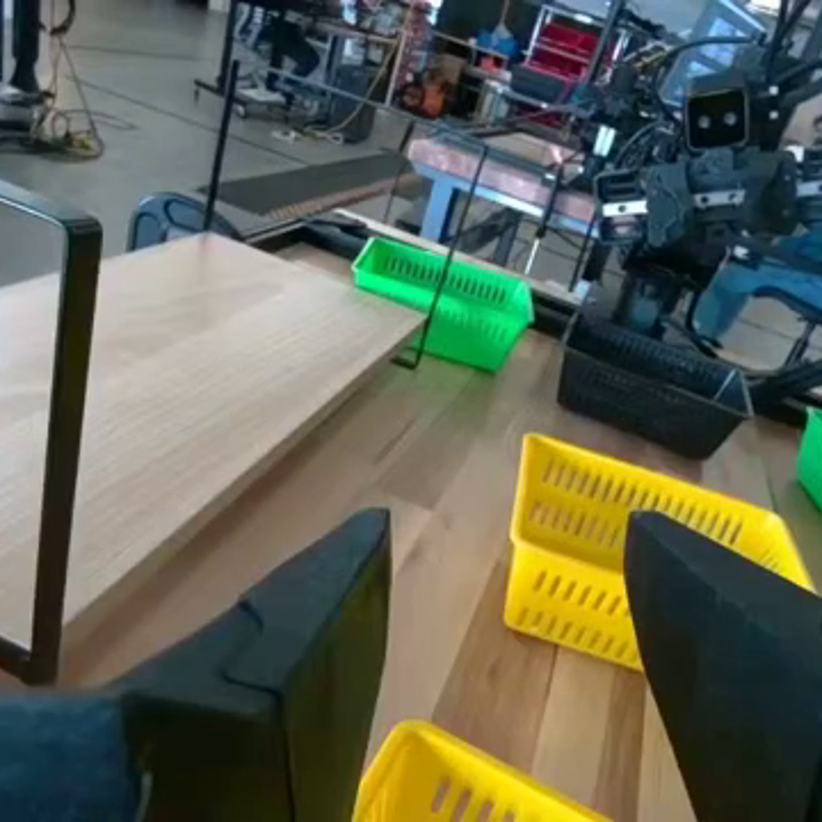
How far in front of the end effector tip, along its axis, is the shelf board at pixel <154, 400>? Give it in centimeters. Roughly 25.2 cm.
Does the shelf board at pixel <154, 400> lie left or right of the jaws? Confirmed: left.
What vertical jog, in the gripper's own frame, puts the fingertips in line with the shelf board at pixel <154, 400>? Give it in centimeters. It's 6.2 cm down in the gripper's frame.
